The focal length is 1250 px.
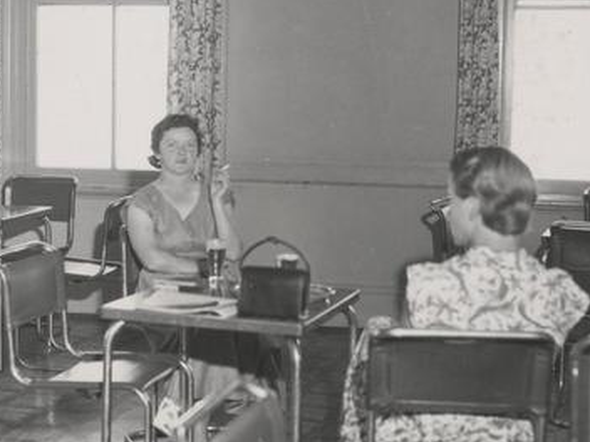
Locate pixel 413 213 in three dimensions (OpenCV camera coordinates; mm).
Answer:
(677, -45, 7248)

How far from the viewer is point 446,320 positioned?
313 centimetres

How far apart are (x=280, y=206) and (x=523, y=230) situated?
4.25 metres

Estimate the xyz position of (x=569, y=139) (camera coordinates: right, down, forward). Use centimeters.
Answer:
(156, -47, 722)

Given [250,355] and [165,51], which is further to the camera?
[165,51]

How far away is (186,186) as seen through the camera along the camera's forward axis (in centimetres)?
483

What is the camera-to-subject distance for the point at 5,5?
7.53 metres

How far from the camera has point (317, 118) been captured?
7.33m

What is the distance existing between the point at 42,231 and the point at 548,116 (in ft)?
10.0

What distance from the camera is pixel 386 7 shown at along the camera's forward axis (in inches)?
283

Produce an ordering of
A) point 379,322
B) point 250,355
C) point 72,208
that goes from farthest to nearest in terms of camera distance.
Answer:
1. point 72,208
2. point 250,355
3. point 379,322

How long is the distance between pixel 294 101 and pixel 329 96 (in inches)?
8.3

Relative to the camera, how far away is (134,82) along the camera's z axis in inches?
301

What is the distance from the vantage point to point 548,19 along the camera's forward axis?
23.5 feet

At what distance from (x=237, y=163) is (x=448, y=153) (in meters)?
1.24

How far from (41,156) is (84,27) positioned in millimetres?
865

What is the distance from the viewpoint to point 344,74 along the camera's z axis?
23.8ft

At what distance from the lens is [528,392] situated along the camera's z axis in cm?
289

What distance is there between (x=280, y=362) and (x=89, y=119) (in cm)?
349

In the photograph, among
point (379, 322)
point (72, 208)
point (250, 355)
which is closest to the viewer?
point (379, 322)

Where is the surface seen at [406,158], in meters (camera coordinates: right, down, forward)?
(0.64, -0.36, 7.24)

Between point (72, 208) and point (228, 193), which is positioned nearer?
point (228, 193)

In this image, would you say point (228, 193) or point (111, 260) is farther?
point (111, 260)
